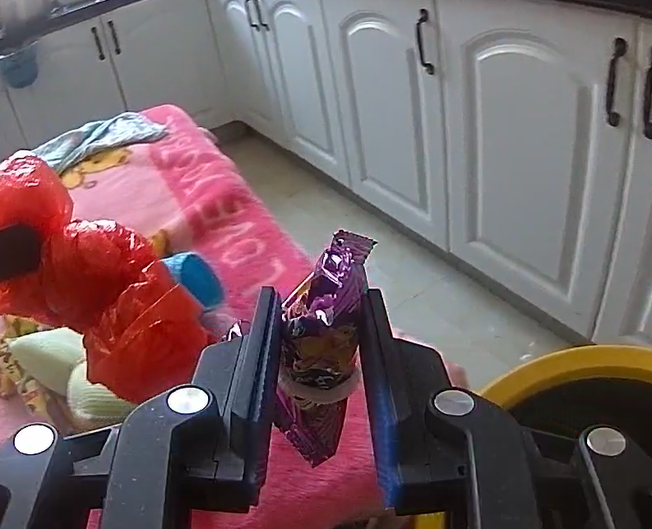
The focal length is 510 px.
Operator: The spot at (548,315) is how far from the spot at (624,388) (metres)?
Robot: ~0.667 m
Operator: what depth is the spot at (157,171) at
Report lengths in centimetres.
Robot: ~64.9 cm
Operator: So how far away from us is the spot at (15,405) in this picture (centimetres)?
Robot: ~35.1 cm
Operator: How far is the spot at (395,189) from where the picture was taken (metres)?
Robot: ~1.223 m
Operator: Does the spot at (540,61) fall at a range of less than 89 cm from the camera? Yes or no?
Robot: Yes
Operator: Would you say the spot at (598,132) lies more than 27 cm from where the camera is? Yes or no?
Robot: Yes
